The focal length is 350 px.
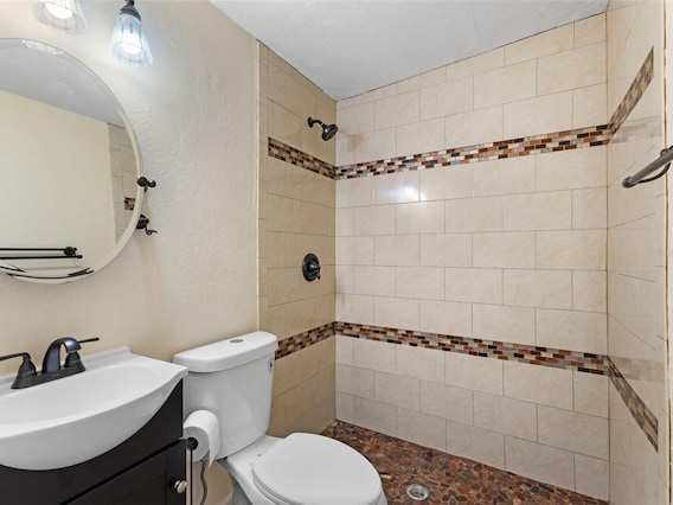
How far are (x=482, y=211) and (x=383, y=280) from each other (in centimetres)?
72

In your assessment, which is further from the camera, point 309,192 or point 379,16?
point 309,192

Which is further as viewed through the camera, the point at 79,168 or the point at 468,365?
the point at 468,365

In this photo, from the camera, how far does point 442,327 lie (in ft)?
6.80

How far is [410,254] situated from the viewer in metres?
2.17

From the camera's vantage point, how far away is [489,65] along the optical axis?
194 cm

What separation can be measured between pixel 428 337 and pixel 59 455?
5.90 ft

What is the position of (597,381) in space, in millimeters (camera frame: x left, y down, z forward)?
(-1231, 607, 1701)

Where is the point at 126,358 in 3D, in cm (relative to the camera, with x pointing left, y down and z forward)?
(70, 35, 114)

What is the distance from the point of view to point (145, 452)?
915 millimetres

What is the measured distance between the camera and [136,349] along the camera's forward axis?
3.99 feet

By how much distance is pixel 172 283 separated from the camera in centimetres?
135

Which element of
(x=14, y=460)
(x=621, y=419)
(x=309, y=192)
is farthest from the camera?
(x=309, y=192)

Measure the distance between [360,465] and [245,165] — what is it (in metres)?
1.39

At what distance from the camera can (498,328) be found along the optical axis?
1922mm

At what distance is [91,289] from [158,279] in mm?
234

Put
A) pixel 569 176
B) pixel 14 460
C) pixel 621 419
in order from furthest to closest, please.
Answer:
pixel 569 176 → pixel 621 419 → pixel 14 460

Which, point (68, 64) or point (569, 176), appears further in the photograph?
point (569, 176)

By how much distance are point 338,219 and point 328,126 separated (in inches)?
25.2

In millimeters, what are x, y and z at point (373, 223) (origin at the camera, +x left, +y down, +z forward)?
(-242, -190, 2303)

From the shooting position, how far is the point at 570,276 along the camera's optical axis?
176cm

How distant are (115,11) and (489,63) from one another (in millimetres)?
1778

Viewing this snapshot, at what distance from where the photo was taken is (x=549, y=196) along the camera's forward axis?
1801 mm
